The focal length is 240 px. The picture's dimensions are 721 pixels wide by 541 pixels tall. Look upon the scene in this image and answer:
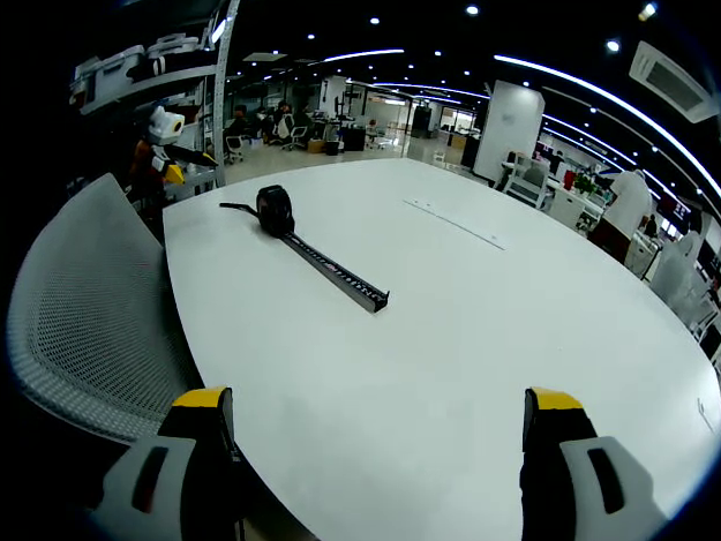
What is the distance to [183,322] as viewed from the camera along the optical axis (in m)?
0.261

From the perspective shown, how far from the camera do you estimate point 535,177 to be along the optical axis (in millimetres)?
2114

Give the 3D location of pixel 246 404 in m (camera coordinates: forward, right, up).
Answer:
(0.197, -0.115, -0.131)

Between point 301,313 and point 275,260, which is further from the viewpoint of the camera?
point 275,260

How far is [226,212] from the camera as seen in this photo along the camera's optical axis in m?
0.523

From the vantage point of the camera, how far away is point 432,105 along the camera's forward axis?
540.4 cm

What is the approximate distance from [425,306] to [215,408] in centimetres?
30.1

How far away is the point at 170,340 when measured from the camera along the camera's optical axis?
246 mm

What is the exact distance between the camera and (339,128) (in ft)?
14.096

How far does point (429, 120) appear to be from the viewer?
5.463 meters

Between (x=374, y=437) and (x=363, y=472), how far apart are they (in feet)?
0.120

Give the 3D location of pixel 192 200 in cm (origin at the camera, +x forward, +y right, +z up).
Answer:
(59.2, -51.1, 21.5)

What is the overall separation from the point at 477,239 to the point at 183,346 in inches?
23.89

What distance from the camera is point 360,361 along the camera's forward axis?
25.6 centimetres

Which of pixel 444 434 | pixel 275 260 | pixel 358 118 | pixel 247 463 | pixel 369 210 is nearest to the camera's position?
pixel 247 463

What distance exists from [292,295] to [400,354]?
0.539 feet

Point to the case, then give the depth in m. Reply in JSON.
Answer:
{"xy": [276, 209], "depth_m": 0.411}

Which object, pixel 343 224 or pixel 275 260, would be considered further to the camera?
pixel 343 224
